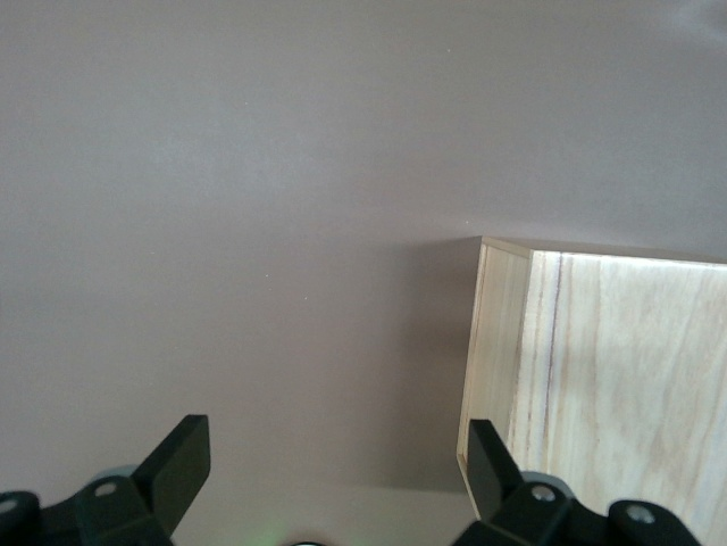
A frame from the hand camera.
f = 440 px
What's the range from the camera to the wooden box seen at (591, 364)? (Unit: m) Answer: Approx. 0.443m.
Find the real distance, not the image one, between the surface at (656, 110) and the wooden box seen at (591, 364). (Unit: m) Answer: Approx. 0.400m.
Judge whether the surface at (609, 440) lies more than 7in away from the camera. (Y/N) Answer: Y.
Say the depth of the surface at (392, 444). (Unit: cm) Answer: Approx. 68.5cm.
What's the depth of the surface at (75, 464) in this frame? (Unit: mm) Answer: Approx. 695mm.
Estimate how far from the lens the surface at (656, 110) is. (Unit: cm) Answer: Approx. 60.7cm.
